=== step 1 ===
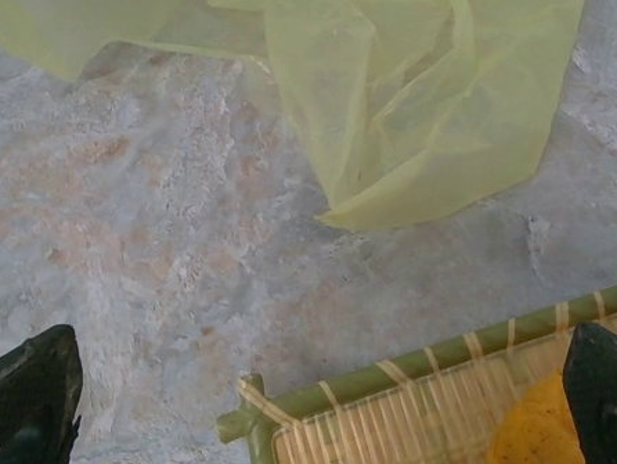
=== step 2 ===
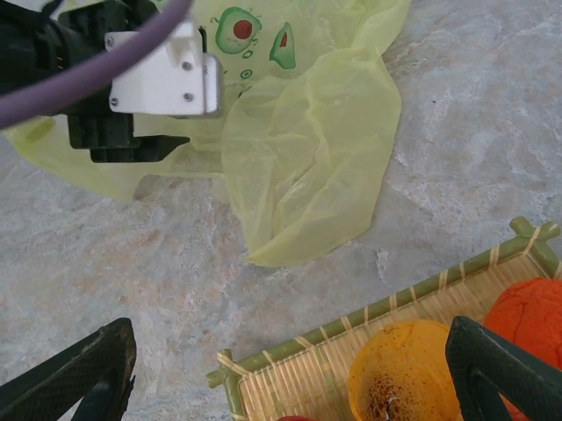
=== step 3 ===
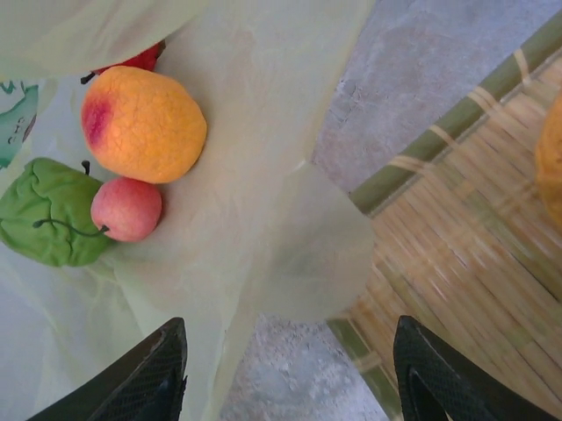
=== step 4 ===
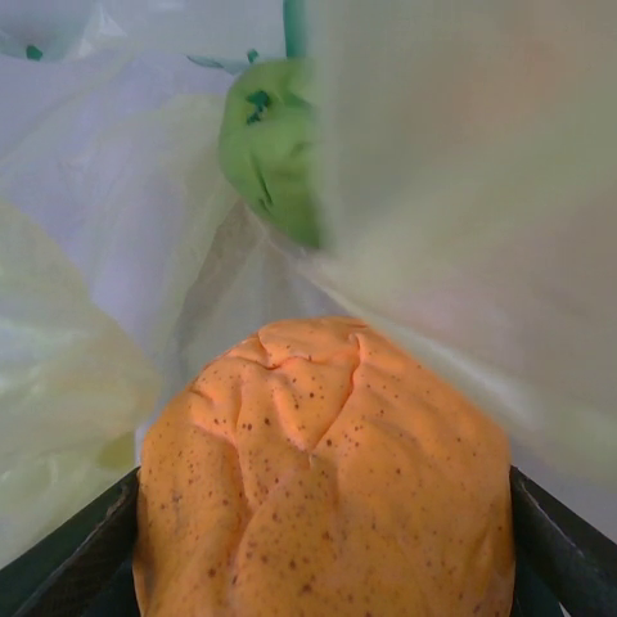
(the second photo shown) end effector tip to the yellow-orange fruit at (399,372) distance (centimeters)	6.5
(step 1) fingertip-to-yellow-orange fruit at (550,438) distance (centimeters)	8.4
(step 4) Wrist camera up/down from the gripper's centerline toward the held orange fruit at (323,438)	up
